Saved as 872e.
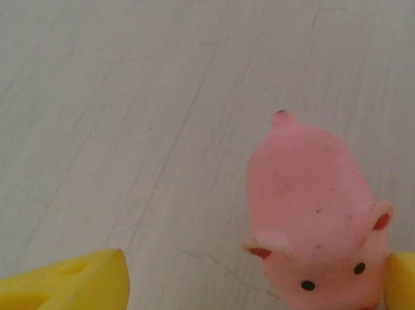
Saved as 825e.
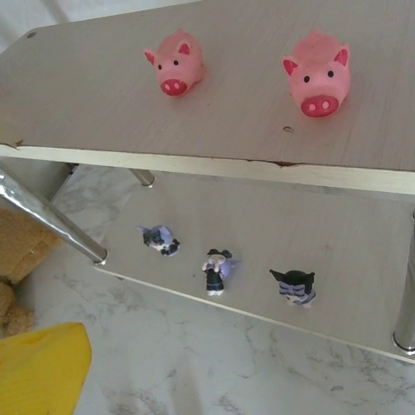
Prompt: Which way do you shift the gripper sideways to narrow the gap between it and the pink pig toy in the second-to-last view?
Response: right

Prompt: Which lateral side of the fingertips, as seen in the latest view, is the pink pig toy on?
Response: right

